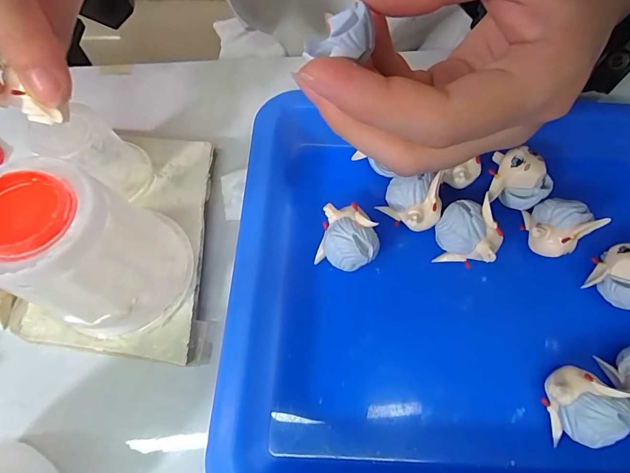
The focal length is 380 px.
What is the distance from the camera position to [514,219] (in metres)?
0.173

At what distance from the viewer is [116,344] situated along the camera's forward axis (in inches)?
6.34

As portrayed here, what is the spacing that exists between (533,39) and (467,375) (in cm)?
12.7

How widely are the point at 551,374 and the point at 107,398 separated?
0.598ft

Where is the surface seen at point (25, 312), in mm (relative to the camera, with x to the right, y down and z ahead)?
(-120, 32, 168)

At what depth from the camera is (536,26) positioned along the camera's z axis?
105 millimetres

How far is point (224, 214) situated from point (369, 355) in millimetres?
97

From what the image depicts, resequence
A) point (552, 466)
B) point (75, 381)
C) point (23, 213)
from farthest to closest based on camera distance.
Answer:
point (75, 381)
point (552, 466)
point (23, 213)

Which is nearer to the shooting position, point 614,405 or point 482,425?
point 614,405

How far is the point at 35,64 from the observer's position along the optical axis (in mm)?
135

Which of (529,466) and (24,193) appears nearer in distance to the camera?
(24,193)

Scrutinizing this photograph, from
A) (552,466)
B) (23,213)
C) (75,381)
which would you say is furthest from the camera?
(75,381)

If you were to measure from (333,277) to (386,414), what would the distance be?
0.062m

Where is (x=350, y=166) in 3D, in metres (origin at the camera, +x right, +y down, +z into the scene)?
(0.018, -0.035, 0.187)

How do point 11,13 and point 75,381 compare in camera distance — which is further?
point 75,381

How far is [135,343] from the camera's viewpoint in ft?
0.527

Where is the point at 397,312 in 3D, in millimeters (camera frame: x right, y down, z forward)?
(38, 35, 167)

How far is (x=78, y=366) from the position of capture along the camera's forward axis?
6.70 inches

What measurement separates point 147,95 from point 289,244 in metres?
0.125

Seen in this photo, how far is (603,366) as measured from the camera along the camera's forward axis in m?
0.148

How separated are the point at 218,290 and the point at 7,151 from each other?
0.457 ft

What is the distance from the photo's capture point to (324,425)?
15.2 cm

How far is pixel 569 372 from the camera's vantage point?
137 millimetres
